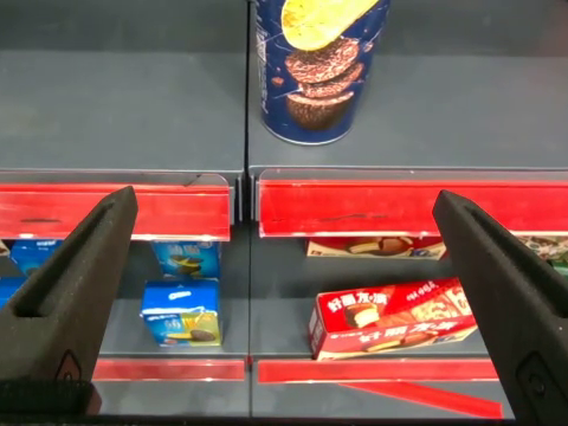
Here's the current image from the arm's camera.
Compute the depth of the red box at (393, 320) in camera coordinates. 50.0 cm.
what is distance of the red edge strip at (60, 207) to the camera 24.2 cm.
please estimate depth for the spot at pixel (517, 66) 32.8 cm.
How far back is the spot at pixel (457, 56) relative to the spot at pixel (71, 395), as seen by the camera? 27.3 cm.
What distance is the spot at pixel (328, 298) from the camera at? 51.2 cm.
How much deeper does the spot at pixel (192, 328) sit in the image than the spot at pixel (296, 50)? 30.1 cm.
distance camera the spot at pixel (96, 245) 9.2 cm.
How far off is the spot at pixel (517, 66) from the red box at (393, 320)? 31.4 cm.
